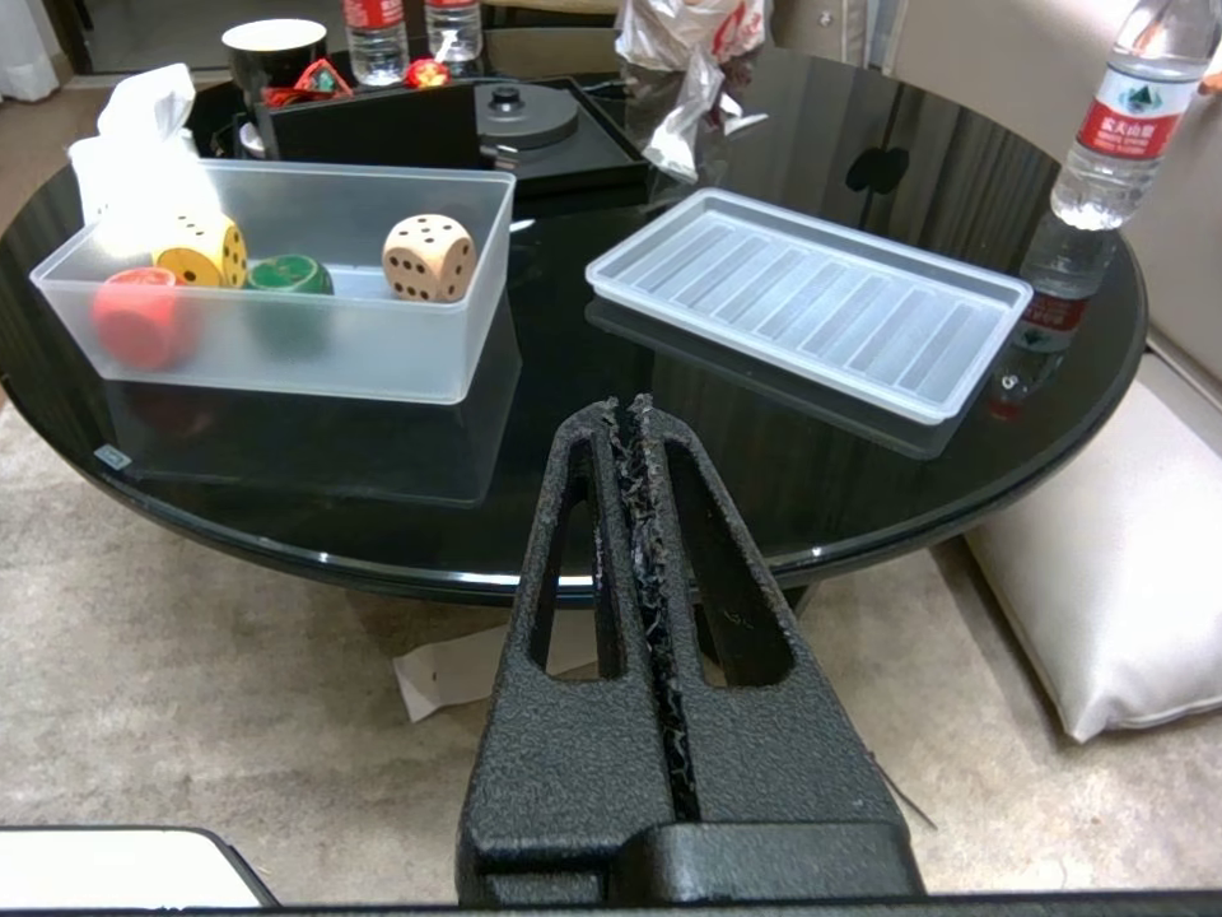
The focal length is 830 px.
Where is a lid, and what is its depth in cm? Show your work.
Location: (808, 299)
Edge pixels: (628, 238), (991, 359)
Span in the image = sqrt((991 - 628)^2 + (359 - 238)^2) = 383 px
True span: about 26.4 cm
Distance = focal length * true span / span in the image = 830 * 26.4 / 383 = 57.2 cm
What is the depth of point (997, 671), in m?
0.834
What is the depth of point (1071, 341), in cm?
55.3
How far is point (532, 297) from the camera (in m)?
0.605
